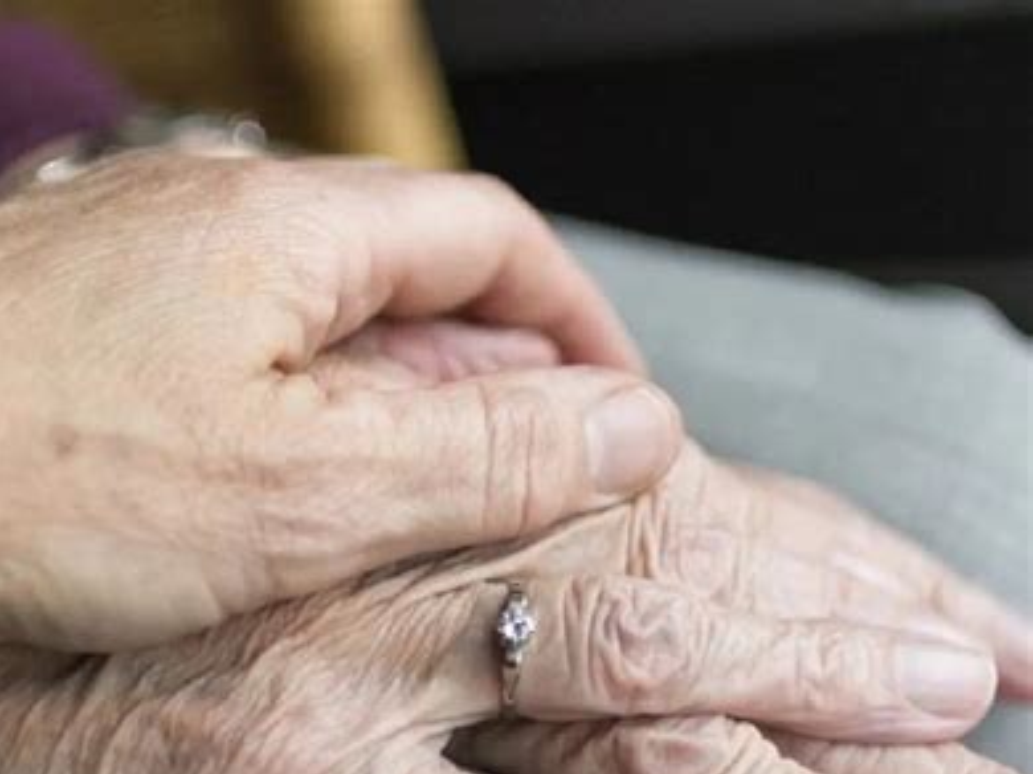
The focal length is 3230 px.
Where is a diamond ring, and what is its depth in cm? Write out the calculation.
Position in the image: (512, 642)
Endpoints: (507, 717), (517, 584)
Apparent size = sqrt((517 - 507)^2 + (717 - 584)^2) = 133 px
Real size ≈ 1.8 cm
Distance = focal length * real size / apparent size = 3230 * 1.8 / 133 = 43.7 cm
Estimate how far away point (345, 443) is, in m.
0.429
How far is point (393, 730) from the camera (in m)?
0.433
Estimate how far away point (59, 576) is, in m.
0.419
